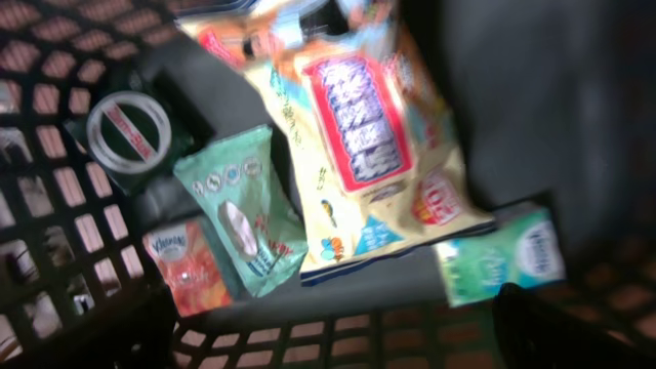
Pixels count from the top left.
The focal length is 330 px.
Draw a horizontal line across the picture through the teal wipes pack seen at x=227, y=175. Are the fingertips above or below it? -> below
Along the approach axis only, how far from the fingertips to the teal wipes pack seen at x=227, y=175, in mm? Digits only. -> 138
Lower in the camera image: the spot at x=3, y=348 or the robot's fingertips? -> the spot at x=3, y=348
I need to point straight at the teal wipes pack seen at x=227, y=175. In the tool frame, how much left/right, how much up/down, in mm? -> 71 to the left / 23 down
